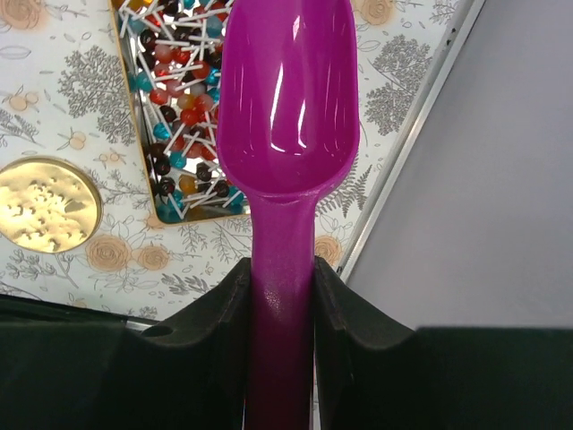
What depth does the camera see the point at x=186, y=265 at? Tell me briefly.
Maybe 35.4 centimeters.
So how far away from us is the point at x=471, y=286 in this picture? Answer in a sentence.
It's roughly 29.5 centimeters from the lens.
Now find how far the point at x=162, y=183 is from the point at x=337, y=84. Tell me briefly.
Around 20.5 centimeters.
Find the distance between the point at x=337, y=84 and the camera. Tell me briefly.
About 15.0 centimeters from the camera.
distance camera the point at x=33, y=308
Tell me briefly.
33.3 centimeters or so.
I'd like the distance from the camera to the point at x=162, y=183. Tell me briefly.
Estimated at 30.6 centimeters.
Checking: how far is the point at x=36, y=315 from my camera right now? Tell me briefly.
Close to 33.6 centimeters.
